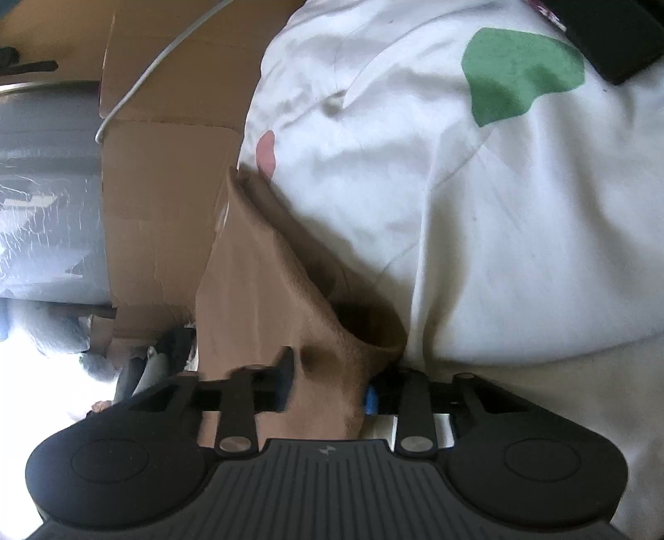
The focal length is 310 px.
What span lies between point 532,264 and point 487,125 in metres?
0.051

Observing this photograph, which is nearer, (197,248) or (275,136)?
(275,136)

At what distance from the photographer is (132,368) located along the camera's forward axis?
708 mm

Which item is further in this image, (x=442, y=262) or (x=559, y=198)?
(x=442, y=262)

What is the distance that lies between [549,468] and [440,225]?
0.292 feet

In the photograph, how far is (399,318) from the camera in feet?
0.420

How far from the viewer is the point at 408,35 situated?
11.2 centimetres

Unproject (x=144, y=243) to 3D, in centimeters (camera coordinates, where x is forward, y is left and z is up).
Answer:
(50.0, 34.8, 6.3)

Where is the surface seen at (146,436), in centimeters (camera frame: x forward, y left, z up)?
(5.1, 3.9, -3.4)

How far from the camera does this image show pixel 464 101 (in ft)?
0.310

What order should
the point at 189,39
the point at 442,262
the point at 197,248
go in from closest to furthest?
1. the point at 442,262
2. the point at 189,39
3. the point at 197,248

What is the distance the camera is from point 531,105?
0.072m

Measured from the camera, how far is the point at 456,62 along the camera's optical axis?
0.308 ft

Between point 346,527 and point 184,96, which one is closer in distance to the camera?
point 346,527

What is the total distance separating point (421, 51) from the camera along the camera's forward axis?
108 millimetres

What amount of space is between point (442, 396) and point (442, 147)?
89 mm

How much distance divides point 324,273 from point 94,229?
0.550 meters

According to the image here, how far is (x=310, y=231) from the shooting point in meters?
0.193

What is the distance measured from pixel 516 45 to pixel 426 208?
0.076 m

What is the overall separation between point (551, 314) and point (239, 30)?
381mm

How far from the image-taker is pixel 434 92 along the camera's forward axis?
10.7cm

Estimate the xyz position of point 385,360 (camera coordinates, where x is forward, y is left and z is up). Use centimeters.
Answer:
(10.6, -2.0, -3.0)

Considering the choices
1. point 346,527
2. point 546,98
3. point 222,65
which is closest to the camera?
point 346,527
